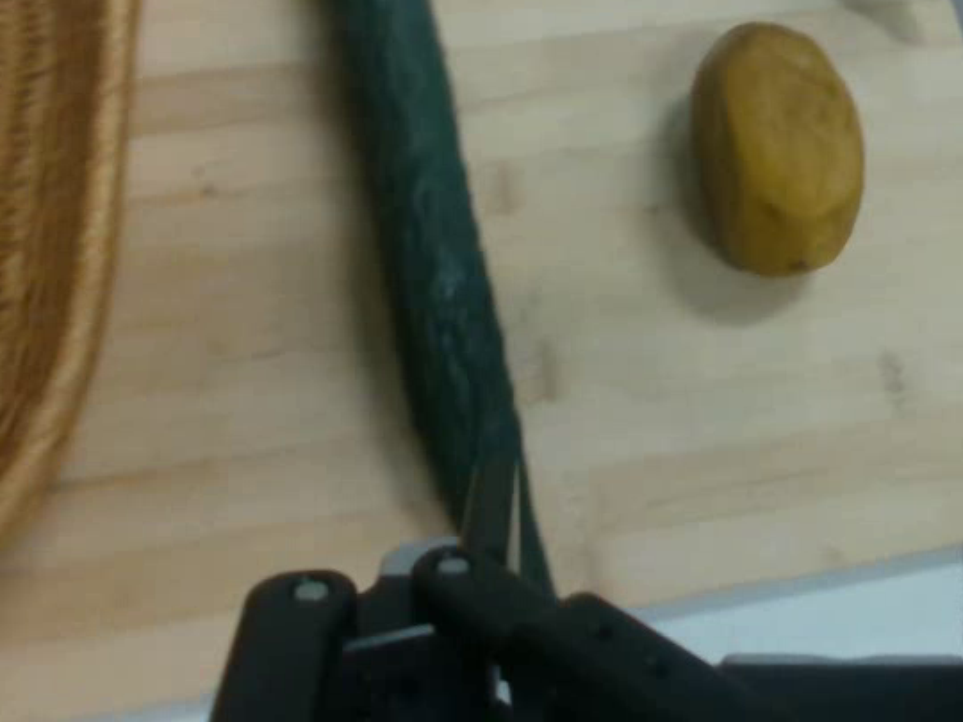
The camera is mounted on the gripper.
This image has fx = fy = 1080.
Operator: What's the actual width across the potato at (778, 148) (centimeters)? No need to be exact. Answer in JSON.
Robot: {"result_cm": 6}
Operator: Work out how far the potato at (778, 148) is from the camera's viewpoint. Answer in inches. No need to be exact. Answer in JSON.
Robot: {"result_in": 14}
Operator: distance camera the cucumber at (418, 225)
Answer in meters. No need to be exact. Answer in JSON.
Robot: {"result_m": 0.35}
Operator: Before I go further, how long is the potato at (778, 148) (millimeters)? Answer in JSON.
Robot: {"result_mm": 90}
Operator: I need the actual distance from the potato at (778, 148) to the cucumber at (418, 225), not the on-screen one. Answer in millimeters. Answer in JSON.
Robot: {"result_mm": 123}
